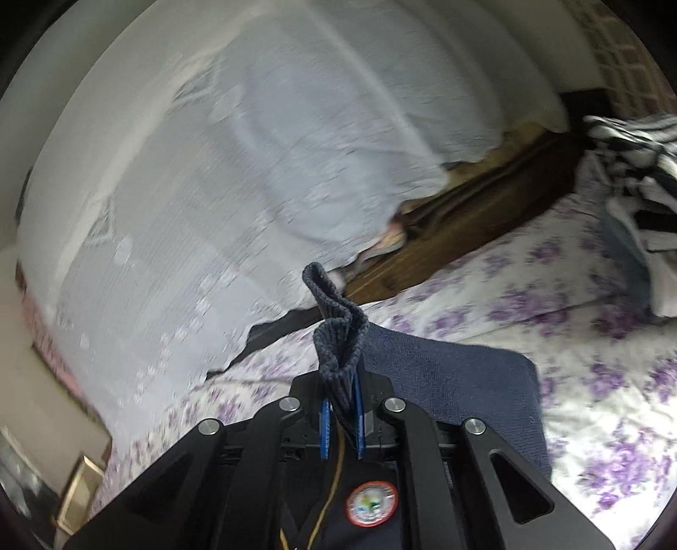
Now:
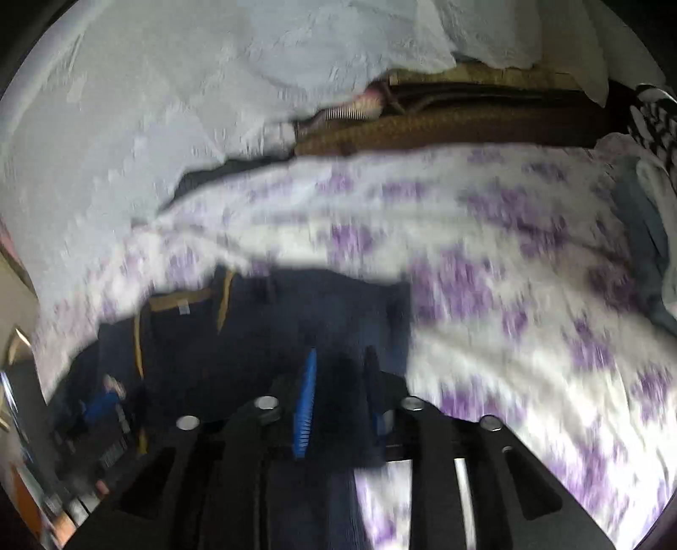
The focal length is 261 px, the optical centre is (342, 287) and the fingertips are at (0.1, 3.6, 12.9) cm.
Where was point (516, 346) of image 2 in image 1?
[550, 403]
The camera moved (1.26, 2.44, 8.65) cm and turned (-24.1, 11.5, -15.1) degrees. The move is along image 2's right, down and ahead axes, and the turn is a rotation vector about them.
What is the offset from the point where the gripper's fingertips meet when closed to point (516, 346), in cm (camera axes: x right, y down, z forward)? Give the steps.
In image 1: (550, 403)
Lens distortion: too large to triangulate
Depth: about 12.7 cm
Right of the camera: about 10.4 cm
Down from the camera: about 3.6 cm
Offset = (right, down, depth) - fingertips = (10.4, 3.6, 12.7) - (0.1, 3.6, 12.9) = (10.3, 0.0, -0.2) cm
Would the fingertips close on that exact spot? no
